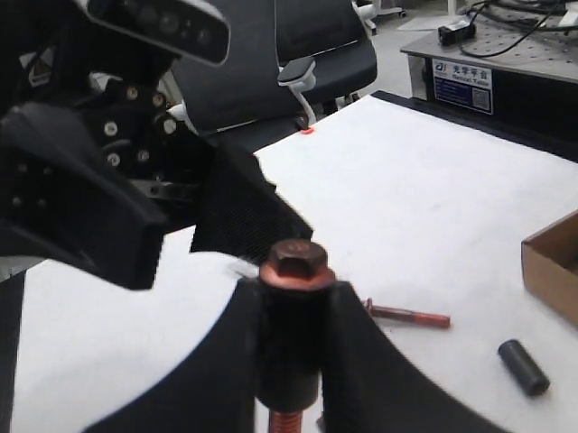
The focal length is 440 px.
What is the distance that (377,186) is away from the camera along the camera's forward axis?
0.549 metres

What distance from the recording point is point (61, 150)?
15.1cm

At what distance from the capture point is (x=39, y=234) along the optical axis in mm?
159

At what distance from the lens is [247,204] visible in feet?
0.678

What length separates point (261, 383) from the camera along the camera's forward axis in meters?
0.112

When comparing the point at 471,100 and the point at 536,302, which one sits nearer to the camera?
the point at 536,302

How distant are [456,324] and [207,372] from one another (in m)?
0.327

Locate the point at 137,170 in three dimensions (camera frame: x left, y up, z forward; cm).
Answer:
(7.3, 1.2, 20.7)

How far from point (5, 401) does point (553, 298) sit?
504mm

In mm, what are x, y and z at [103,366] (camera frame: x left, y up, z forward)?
(186, -165, 436)

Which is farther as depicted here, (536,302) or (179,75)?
(179,75)

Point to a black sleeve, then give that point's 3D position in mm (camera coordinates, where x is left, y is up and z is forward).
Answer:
(291, 336), at (1, -33, 107)

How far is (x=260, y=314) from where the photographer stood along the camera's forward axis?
3.88 inches

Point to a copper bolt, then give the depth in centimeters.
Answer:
(294, 261), 10.7 centimeters

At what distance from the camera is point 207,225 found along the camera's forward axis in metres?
0.223

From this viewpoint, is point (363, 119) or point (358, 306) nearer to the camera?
point (358, 306)

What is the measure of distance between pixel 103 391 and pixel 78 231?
317 mm

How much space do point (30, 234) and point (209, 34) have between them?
0.127m

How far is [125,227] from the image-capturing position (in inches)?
5.71
